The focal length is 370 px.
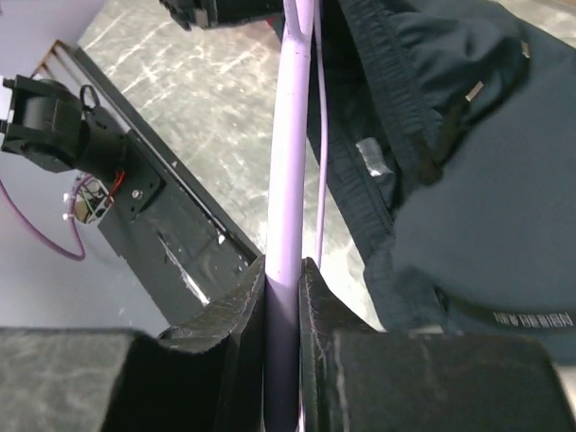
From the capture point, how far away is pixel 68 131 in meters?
0.41

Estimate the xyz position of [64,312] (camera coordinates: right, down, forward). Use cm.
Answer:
(-30.0, 12.9, 50.2)

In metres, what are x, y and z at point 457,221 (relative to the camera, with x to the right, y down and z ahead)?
(0.104, 0.003, 0.225)

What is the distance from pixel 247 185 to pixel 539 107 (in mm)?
285

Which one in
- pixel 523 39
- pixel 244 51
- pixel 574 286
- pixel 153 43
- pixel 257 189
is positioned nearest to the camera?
pixel 574 286

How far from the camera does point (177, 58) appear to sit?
51.9 centimetres

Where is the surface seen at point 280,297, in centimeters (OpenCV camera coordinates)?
(-0.2, 2.5, 11.2)

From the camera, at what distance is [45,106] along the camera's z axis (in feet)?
1.30

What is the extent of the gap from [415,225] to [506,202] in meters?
0.06

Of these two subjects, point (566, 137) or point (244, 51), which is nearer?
point (566, 137)

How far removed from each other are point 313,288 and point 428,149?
0.769 ft

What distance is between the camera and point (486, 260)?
8.02 inches

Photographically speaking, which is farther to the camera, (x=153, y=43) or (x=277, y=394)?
(x=153, y=43)

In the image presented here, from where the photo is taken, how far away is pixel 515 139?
0.24 meters

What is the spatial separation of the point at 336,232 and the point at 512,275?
190mm

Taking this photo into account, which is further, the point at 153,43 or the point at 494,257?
the point at 153,43

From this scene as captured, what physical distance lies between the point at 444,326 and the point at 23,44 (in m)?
0.75

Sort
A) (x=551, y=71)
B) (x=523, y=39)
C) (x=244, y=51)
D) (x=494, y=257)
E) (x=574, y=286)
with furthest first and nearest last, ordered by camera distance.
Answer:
1. (x=244, y=51)
2. (x=523, y=39)
3. (x=551, y=71)
4. (x=494, y=257)
5. (x=574, y=286)

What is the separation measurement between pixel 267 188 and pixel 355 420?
0.39 metres

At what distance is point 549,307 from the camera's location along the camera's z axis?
0.585 feet

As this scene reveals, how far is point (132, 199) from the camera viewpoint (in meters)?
0.49

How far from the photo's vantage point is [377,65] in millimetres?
291

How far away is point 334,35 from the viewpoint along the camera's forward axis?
0.994 ft
